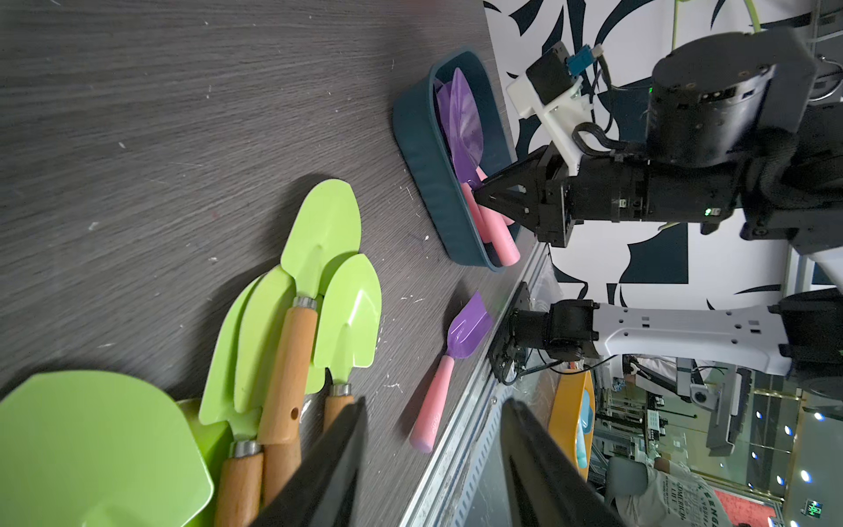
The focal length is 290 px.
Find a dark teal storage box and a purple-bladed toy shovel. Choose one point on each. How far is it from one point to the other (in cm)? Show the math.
Dark teal storage box: at (417, 132), depth ≈ 29.8 cm
Purple-bladed toy shovel: at (470, 328), depth ≈ 41.2 cm
Gap in the image plane ≈ 22.3 cm
Depth gap = 41.2 − 29.8 = 11.4 cm
Total distance = √(gap in the image plane² + depth gap²) = √(22.3² + 11.4²) = 25.0 cm
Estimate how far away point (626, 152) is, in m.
0.243
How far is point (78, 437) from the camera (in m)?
0.131
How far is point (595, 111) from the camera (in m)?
0.604
